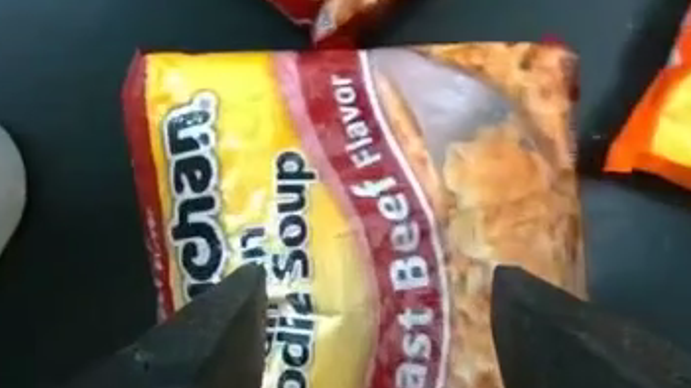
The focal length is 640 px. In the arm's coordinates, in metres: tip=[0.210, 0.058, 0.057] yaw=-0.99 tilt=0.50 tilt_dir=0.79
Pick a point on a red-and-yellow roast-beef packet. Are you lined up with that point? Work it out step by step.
Red-and-yellow roast-beef packet: at (357, 237)
Where the gripper would land: (384, 288)
Offset right in the image ≈ -0.005 m
Offset up in the image ≈ 0.011 m
Image right, in the arm's axes = (cos(yaw), sin(yaw)) = (cos(-0.99), sin(-0.99)) = (0.549, -0.836)
Image up, in the arm's axes = (-sin(yaw), cos(yaw)) = (0.836, 0.549)
Move = offset right × image right + offset up × image up = -0.005 × (0.549, -0.836) + 0.011 × (0.836, 0.549) = (0.006, 0.010) m
Goal = tip + move = (0.210, 0.058) + (0.006, 0.010) = (0.216, 0.068) m
Distance to move = √(0.006² + 0.010²) = 0.012 m
Lined up (within 0.02 m)? 0.012 < 0.02, so yes
